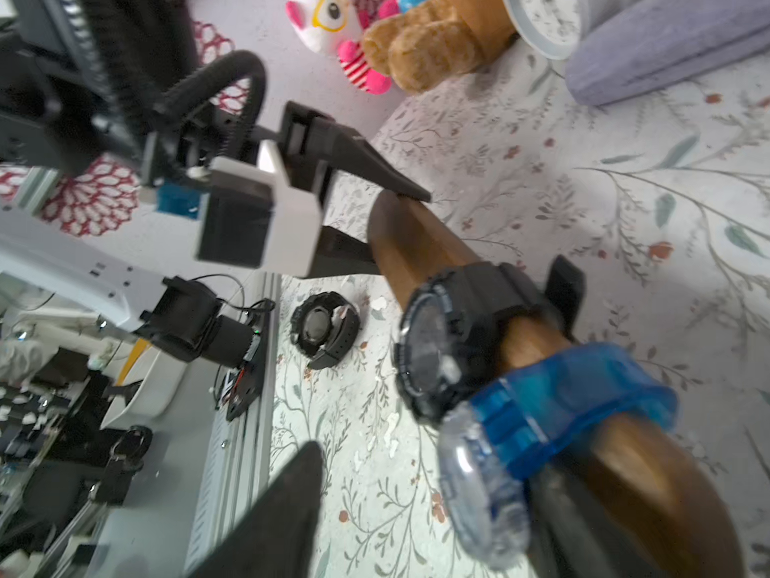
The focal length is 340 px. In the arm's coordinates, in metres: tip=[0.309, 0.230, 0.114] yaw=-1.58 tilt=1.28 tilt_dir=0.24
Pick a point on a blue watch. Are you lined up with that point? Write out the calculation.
Blue watch: pixel (506, 430)
Where the gripper would land if it went straight down: (571, 516)
Error right in the image ≈ 0.029 m (as if seen from straight overhead; perspective puts the point's pixel left of the landing spot)
Error up in the image ≈ 0.001 m
Image right, in the arm's axes = (cos(yaw), sin(yaw)) = (cos(-1.58), sin(-1.58)) = (-0.009, -1.000)
Image up, in the arm's axes = (-sin(yaw), cos(yaw)) = (1.000, -0.009)
Move = error right · image right + error up · image up = 0.029 · (-0.009, -1.000) + 0.001 · (1.000, -0.009) = (0.001, -0.029) m
Goal = tip + move = (0.309, 0.230) + (0.001, -0.029) = (0.310, 0.201) m
Length of the move = √(0.001² + (-0.029)²) = 0.029 m
Lined up (within 0.02 m)? 0.029 ≥ 0.02, so no
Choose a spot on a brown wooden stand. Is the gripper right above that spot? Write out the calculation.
Brown wooden stand: pixel (649, 485)
Where the gripper would land if it went straight down: (571, 516)
Error right in the image ≈ 0.051 m
Error up in the image ≈ -0.009 m (as if seen from straight overhead; perspective puts the point's pixel above the landing spot)
Image right, in the arm's axes = (cos(yaw), sin(yaw)) = (cos(-1.58), sin(-1.58)) = (-0.009, -1.000)
Image up, in the arm's axes = (-sin(yaw), cos(yaw)) = (1.000, -0.009)
Move = error right · image right + error up · image up = 0.051 · (-0.009, -1.000) + (-0.009) · (1.000, -0.009) = (-0.009, -0.051) m
Goal = tip + move = (0.309, 0.230) + (-0.009, -0.051) = (0.300, 0.179) m
Length of the move = √((-0.009)² + (-0.051)²) = 0.052 m
Lined up (within 0.02 m)? 0.052 ≥ 0.02, so no
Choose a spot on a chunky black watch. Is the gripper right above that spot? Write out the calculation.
Chunky black watch: pixel (325, 322)
Where the gripper would land if it went straight down: (571, 516)
Error right in the image ≈ -0.227 m
Error up in the image ≈ 0.188 m
Image right, in the arm's axes = (cos(yaw), sin(yaw)) = (cos(-1.58), sin(-1.58)) = (-0.009, -1.000)
Image up, in the arm's axes = (-sin(yaw), cos(yaw)) = (1.000, -0.009)
Move = error right · image right + error up · image up = -0.227 · (-0.009, -1.000) + 0.188 · (1.000, -0.009) = (0.190, 0.225) m
Goal = tip + move = (0.309, 0.230) + (0.190, 0.225) = (0.499, 0.455) m
Length of the move = √(0.190² + 0.225²) = 0.294 m
Lined up (within 0.02 m)? 0.294 ≥ 0.02, so no
